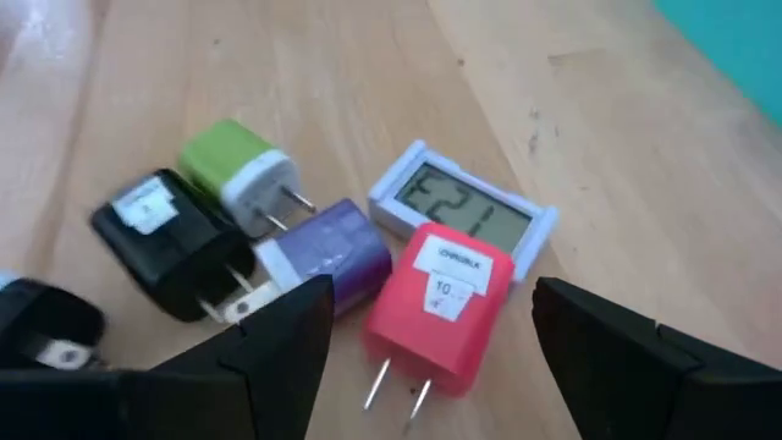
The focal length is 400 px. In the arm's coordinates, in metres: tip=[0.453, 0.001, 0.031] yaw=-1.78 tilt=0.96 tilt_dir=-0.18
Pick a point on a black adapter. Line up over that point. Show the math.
Black adapter: pixel (42, 333)
Going straight down, the gripper lands at: (430, 290)
Error right in the picture ≈ -0.109 m
Error up in the picture ≈ -0.010 m
Picture right, in the arm's axes = (cos(yaw), sin(yaw)) = (cos(-1.78), sin(-1.78)) = (-0.208, -0.978)
Picture up, in the arm's axes = (-sin(yaw), cos(yaw)) = (0.978, -0.208)
Move = error right × picture right + error up × picture up = -0.109 × (-0.208, -0.978) + (-0.010) × (0.978, -0.208) = (0.013, 0.109) m
New position = tip + move = (0.453, 0.001) + (0.013, 0.109) = (0.466, 0.110) m
Distance to move = √(0.013² + 0.109²) = 0.110 m
Lined up before moving (within 0.02 m)? 0.110 ≥ 0.02, so no
